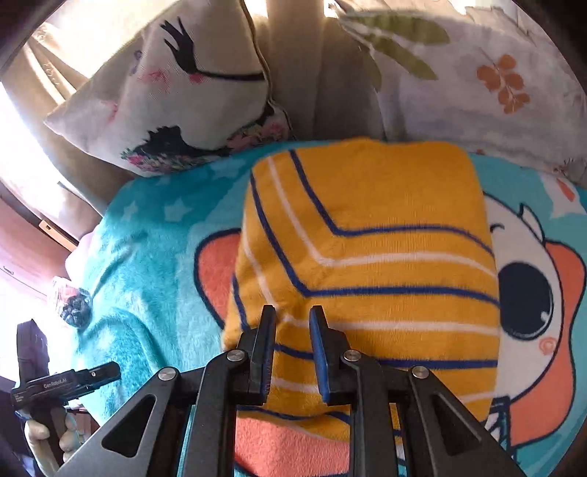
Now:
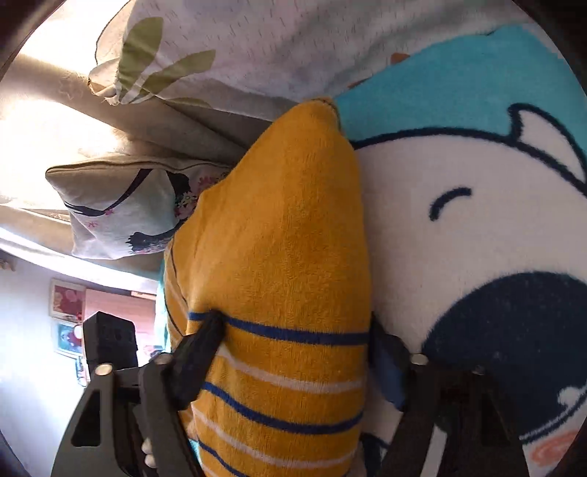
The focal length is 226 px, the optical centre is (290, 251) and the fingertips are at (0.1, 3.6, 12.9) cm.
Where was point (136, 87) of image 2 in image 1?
[373, 31]
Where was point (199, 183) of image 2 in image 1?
[272, 125]
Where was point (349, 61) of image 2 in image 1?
[464, 138]
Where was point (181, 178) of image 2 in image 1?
[267, 109]
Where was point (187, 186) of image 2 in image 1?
[263, 120]
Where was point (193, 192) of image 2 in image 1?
[262, 129]
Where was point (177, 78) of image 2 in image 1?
[394, 58]
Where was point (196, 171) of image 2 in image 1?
[278, 113]
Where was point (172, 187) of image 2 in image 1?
[261, 111]
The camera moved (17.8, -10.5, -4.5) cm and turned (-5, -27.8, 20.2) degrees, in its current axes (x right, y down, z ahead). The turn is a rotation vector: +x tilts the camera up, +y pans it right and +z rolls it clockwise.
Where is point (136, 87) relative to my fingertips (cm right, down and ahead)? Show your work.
Same point in image 1: (373, 31)
Lens distortion: too large to triangulate
Estimated depth ≈ 11.7 cm
Right of the camera ≈ -12.9 cm
Down from the camera ≈ -13.8 cm
From the fingertips = (right, down, depth) - fingertips = (-12.9, -13.8, 11.7) - (0.1, 3.6, 12.9) = (-13.0, -17.4, -1.2) cm
Between the fingers? no
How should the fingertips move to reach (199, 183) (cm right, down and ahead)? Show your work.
Same point in image 1: (272, 125)
Lens distortion: large, but it mostly cancels out here
Without the rotation = (272, 125) rotated by (5, 27.8, -20.2) degrees = (334, 88)
Parallax in x = 334 - 199 = 135 px
Pixels from centre = 334 - 290 = 44 px
Depth = (focal length × move right - pixels from centre × move ahead) / parallax = (226 × 17.8 - 44 × (-4.5)) / 135 = (4022.8 - (-198)) / 135 = 4220.8 / 135 = 31.3 cm
Right of the camera ≈ -13.8 cm
Down from the camera ≈ -10.4 cm
From the fingertips = (right, down, depth) - fingertips = (-13.8, -10.4, 31.3) - (0.1, 3.6, 12.9) = (-13.9, -14.0, 18.4) cm
Between the fingers? no
